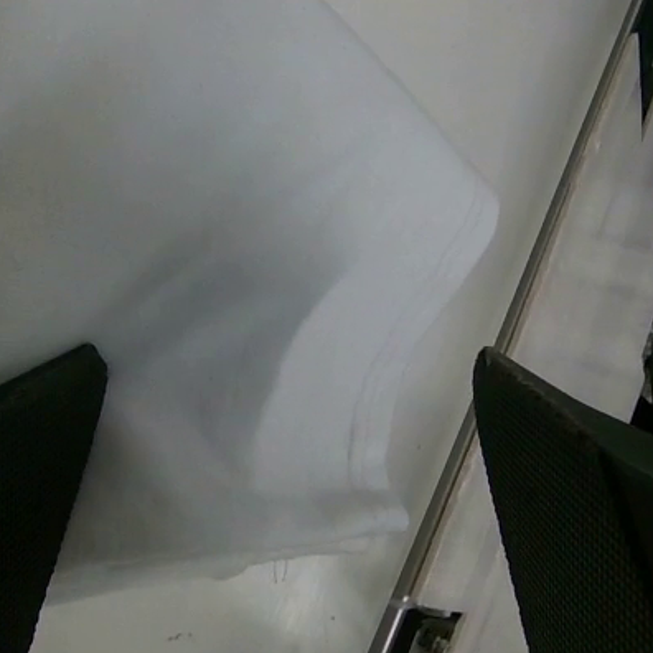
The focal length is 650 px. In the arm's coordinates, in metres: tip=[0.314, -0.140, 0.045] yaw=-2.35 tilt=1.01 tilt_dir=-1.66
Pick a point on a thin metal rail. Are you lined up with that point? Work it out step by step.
Thin metal rail: pixel (538, 251)
Going straight down, the gripper lands at: (184, 323)
Error right in the picture: about 0.290 m
Error up in the picture: about -0.041 m, ignoring height (the point only appears above the landing spot because of the viewpoint)
Picture right, in the arm's axes = (cos(yaw), sin(yaw)) = (cos(-2.35), sin(-2.35)) = (-0.703, -0.711)
Picture up, in the arm's axes = (-sin(yaw), cos(yaw)) = (0.711, -0.703)
Move = error right * picture right + error up * picture up = 0.290 * (-0.703, -0.711) + (-0.041) * (0.711, -0.703) = (-0.233, -0.177) m
New position = tip + move = (0.314, -0.140) + (-0.233, -0.177) = (0.081, -0.317) m
Distance to move = sqrt((-0.233)^2 + (-0.177)^2) = 0.293 m
Lined up (within 0.02 m)? 0.293 >= 0.02, so no
